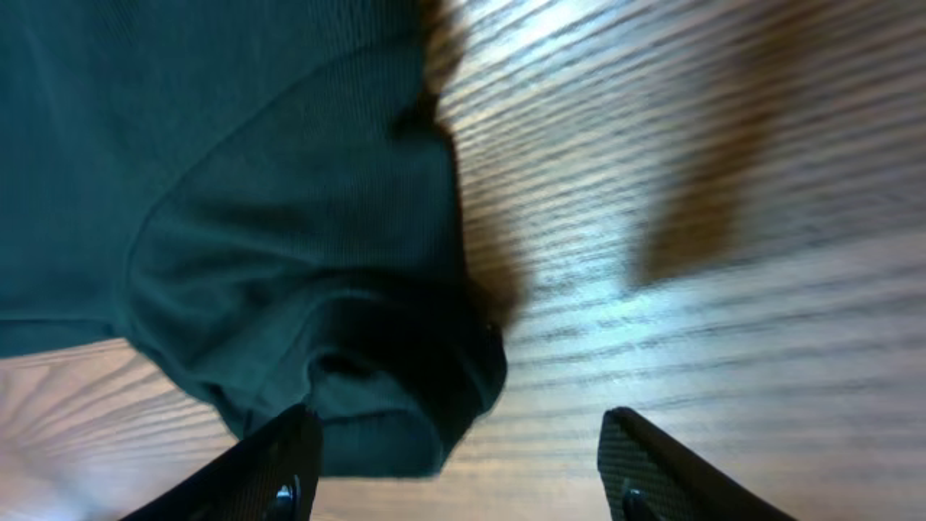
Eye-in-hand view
I need to point straight at the fabric @ <229, 212>. How much left/right, how much up/down?
A) 65 millimetres left, 28 millimetres down B) 65 millimetres left, 28 millimetres up C) 65 millimetres right, 28 millimetres down D) 65 millimetres right, 28 millimetres up
B
How far forward along the tool axis does the fabric @ <229, 212> sit relative to the gripper's fingertips?
A) 54 millimetres B) 38 millimetres
A
